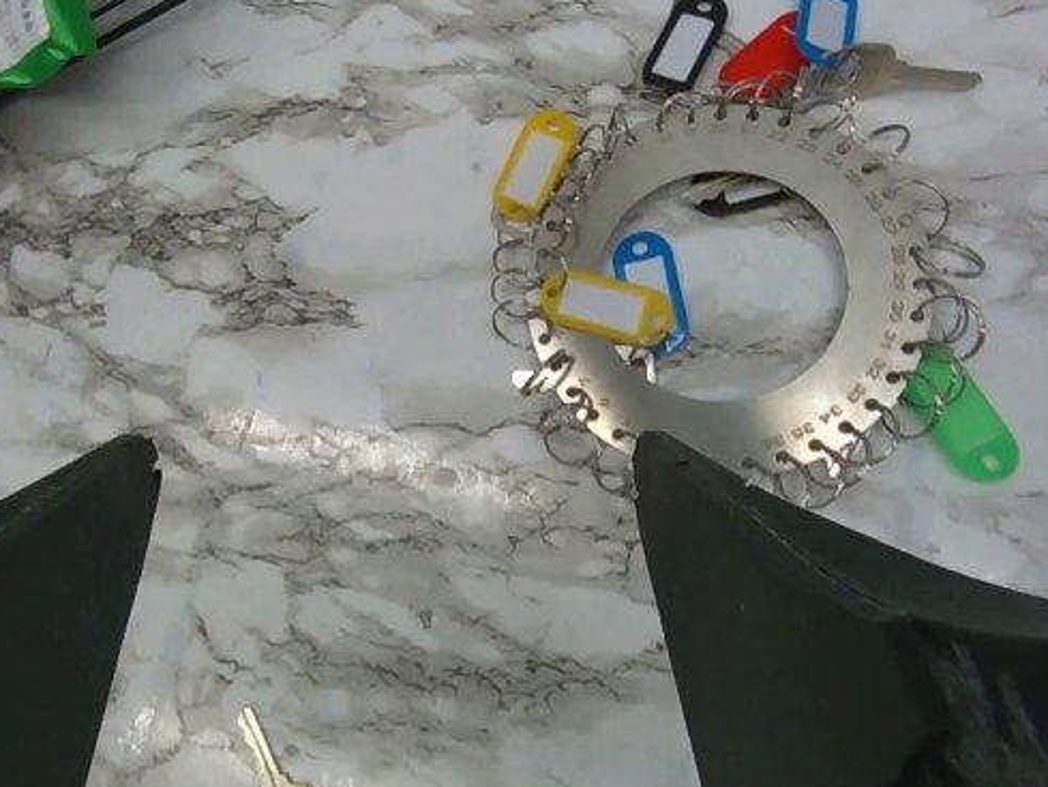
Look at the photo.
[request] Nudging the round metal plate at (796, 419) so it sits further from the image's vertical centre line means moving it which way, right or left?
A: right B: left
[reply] A
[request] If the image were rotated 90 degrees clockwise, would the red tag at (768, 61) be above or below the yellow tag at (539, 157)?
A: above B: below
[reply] B
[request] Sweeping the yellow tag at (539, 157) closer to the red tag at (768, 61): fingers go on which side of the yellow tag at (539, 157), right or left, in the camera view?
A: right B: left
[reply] B
